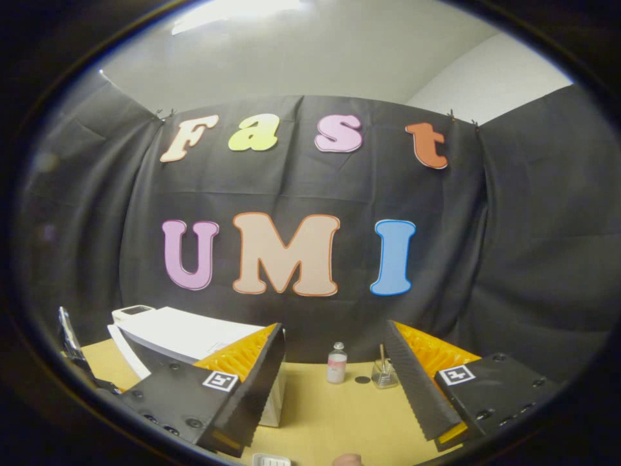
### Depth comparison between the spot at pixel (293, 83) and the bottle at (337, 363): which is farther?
the spot at pixel (293, 83)

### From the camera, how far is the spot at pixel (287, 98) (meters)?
0.792 m

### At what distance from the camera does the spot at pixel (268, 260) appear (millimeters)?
696 mm

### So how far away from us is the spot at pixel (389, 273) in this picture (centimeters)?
67.9 cm

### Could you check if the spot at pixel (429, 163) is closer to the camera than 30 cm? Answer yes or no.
no

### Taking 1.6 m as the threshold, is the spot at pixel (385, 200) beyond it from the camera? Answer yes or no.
no

